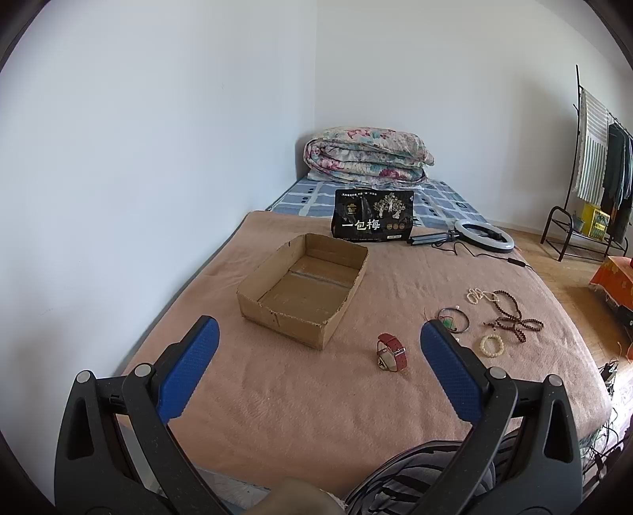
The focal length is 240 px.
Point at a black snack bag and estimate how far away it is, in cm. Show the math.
Position in the image: (366, 215)
Opposite edges: (371, 241), (372, 189)
Apparent size = √((372 − 371)² + (241 − 189)²) = 52 px
Actual size ≈ 14.8 cm
Distance from the camera = focal length × actual size / apparent size = 240 × 14.8 / 52 = 68.3 cm
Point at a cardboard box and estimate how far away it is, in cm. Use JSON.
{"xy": [300, 294], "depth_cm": 48.0}
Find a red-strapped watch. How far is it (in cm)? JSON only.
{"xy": [392, 355], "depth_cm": 31.1}
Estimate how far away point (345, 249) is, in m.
0.559
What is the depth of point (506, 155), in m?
1.454
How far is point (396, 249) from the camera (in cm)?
66.2
